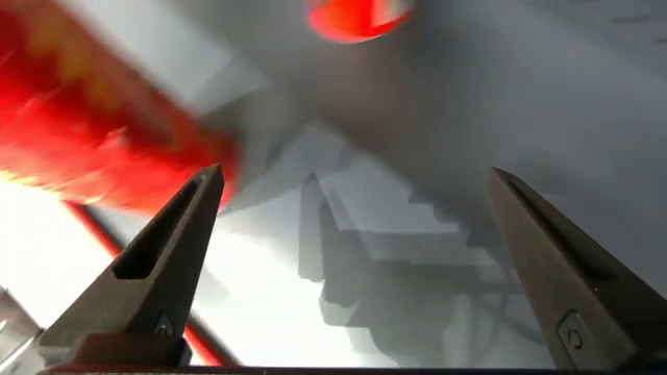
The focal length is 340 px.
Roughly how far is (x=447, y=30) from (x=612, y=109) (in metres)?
0.114

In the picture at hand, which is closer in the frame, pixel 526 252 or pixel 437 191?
pixel 526 252

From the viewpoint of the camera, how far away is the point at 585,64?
0.715 feet

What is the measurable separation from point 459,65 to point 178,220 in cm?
20.6

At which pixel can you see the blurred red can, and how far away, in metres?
(94, 135), 0.106 metres

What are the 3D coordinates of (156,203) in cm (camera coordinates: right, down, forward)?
(-8.1, 0.8, 15.7)

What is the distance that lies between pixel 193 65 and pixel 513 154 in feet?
0.758

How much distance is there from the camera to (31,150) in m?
0.095

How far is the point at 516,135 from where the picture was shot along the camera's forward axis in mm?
212

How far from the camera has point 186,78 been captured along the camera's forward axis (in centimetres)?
25.0

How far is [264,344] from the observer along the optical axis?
0.644ft

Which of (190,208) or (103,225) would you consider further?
(103,225)

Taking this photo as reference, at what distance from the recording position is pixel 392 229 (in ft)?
0.673

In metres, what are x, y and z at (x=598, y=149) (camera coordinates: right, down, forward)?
(0.161, -0.023, 0.204)

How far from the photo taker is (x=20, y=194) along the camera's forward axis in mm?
239

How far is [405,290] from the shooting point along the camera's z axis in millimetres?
195

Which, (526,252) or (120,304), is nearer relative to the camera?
(120,304)
